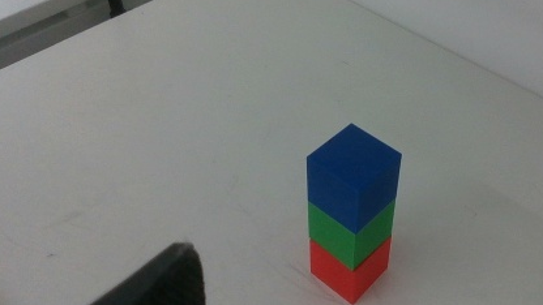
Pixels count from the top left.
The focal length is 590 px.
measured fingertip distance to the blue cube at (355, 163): 31 centimeters.
